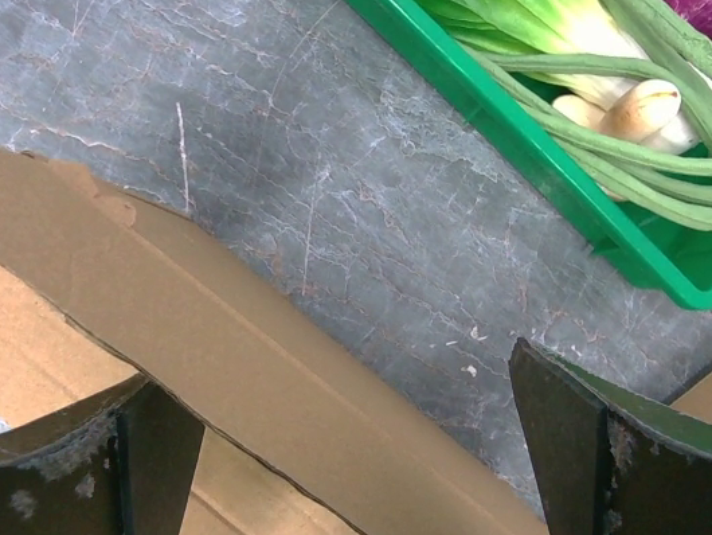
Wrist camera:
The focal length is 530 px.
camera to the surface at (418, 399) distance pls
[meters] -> 0.341 m
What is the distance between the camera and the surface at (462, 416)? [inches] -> 13.5 in
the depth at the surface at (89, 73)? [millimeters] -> 332 mm
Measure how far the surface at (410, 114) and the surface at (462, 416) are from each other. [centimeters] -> 20.4 cm
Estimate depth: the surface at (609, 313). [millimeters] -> 363 mm
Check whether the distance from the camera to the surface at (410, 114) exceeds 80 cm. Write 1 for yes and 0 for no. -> 0
